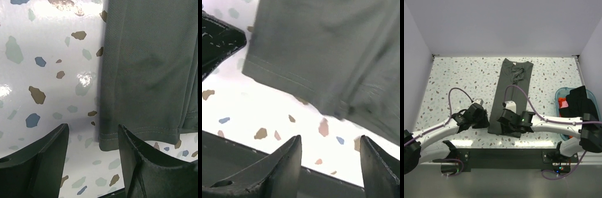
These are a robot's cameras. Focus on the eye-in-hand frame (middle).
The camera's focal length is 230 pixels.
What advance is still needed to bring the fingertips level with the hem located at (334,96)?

0.060 metres

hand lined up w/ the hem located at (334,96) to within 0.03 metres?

Yes

